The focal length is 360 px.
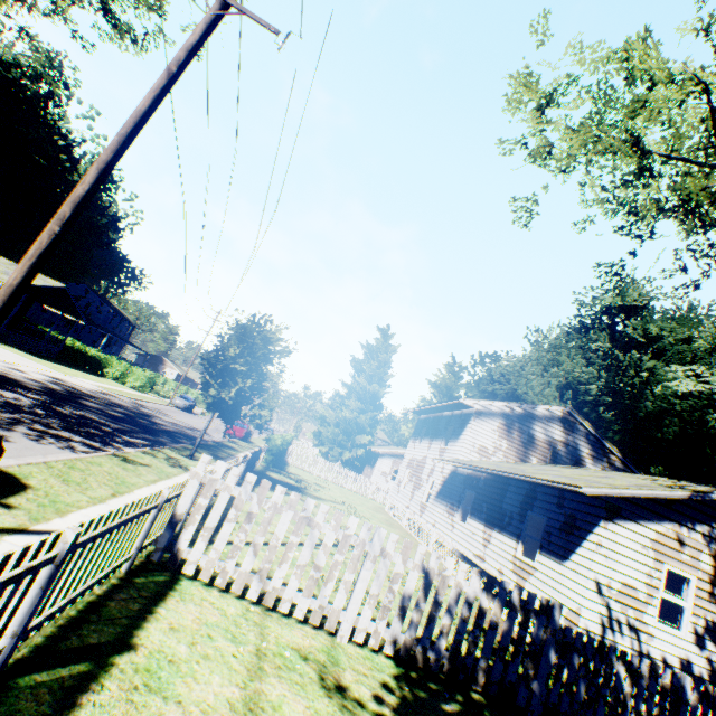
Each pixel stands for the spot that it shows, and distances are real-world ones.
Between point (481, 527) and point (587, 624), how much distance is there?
19.1 ft

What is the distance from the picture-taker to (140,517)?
208 inches

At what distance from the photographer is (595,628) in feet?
30.4

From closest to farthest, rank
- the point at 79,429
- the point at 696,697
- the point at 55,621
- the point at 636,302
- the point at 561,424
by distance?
the point at 55,621 < the point at 696,697 < the point at 79,429 < the point at 561,424 < the point at 636,302

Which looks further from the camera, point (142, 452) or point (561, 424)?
point (561, 424)

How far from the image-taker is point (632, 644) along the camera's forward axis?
9336mm

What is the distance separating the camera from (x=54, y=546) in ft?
10.9

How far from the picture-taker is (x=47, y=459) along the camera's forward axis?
8.45 metres

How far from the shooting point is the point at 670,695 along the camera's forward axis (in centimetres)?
692

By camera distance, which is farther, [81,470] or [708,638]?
[708,638]

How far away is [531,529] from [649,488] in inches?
779

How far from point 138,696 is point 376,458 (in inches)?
1602

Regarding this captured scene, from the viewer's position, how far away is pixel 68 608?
4289mm

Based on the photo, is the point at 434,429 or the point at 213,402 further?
the point at 434,429

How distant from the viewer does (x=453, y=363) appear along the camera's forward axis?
5291 centimetres

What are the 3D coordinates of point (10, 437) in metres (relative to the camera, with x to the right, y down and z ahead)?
(-8.86, 2.04, 9.13)

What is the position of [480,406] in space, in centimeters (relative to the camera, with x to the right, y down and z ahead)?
(705, 280, 2061)

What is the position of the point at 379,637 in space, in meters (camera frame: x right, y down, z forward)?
(0.39, 4.93, 6.32)

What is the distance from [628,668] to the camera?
6.90m

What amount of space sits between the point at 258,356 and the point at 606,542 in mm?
13896

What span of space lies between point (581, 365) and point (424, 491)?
24135 mm

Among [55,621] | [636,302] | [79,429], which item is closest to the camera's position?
[55,621]

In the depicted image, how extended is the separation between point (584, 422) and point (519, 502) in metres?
10.4
